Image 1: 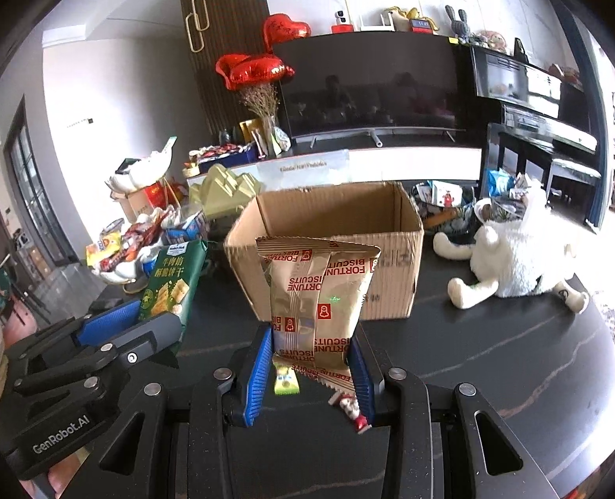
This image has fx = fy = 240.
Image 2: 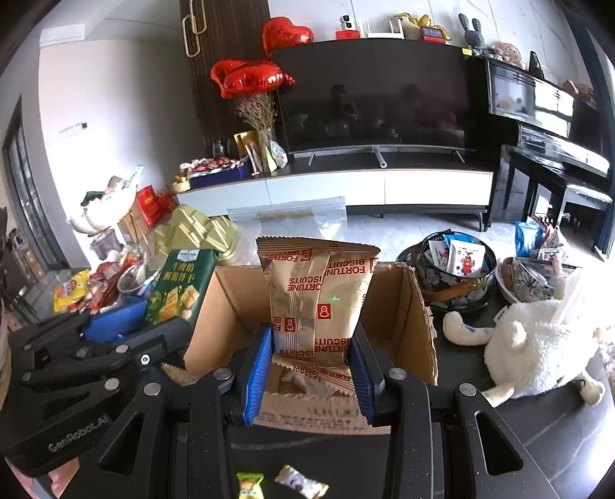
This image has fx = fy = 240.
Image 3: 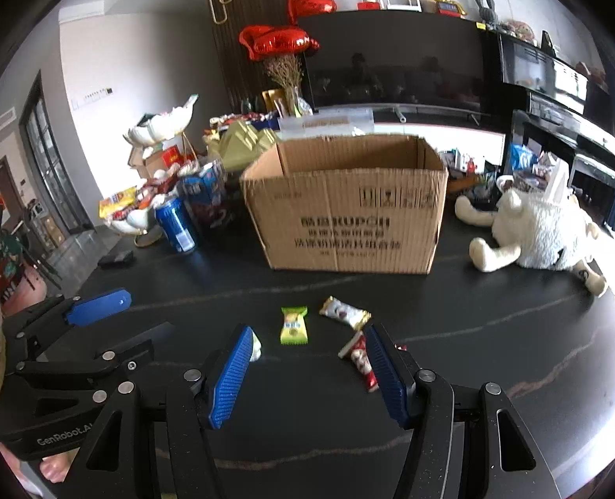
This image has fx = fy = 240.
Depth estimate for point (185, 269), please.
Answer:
The distance from the camera to point (185, 269) is 40.2 centimetres.
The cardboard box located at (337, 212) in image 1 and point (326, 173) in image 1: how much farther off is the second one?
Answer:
How much farther point (326, 173) in image 1 is than the cardboard box located at (337, 212) in image 1 from the camera: 9.8 centimetres.
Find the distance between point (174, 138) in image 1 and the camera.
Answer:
Along the camera's viewing axis, point (174, 138) in image 1 is 54.7 centimetres out.
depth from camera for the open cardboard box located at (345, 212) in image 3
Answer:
The open cardboard box located at (345, 212) in image 3 is at a depth of 26.4 centimetres.
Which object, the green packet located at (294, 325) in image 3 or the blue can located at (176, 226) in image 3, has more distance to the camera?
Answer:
Of the green packet located at (294, 325) in image 3 and the blue can located at (176, 226) in image 3, the one sitting further away is the blue can.
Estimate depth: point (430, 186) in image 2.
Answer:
From the look of it, point (430, 186) in image 2 is 115.0 centimetres from the camera.
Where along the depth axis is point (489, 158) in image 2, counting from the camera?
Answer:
Relative to the camera, point (489, 158) in image 2 sits at a depth of 106.2 centimetres.
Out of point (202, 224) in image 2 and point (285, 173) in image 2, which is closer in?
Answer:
Comparing how far point (202, 224) in image 2 and point (285, 173) in image 2 are from the camera, the nearer is point (202, 224) in image 2.
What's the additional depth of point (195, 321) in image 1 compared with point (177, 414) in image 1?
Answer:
The depth of point (195, 321) in image 1 exceeds that of point (177, 414) in image 1 by 32.9 centimetres.
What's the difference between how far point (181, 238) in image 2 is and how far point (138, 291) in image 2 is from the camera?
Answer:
With point (138, 291) in image 2 set to zero depth, point (181, 238) in image 2 sits at 10.0 centimetres.
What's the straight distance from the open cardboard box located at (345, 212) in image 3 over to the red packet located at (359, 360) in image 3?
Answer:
The direct distance between the open cardboard box located at (345, 212) in image 3 and the red packet located at (359, 360) in image 3 works out to 15.7 centimetres.
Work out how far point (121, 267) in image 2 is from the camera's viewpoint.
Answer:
The distance from the camera to point (121, 267) in image 2 is 43.5 centimetres.
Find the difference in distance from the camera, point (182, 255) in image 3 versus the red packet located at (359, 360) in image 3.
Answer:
Point (182, 255) in image 3 is more remote from the camera than the red packet located at (359, 360) in image 3 by 22.4 centimetres.
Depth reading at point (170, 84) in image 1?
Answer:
Point (170, 84) in image 1 lies at roughly 229.9 centimetres from the camera.
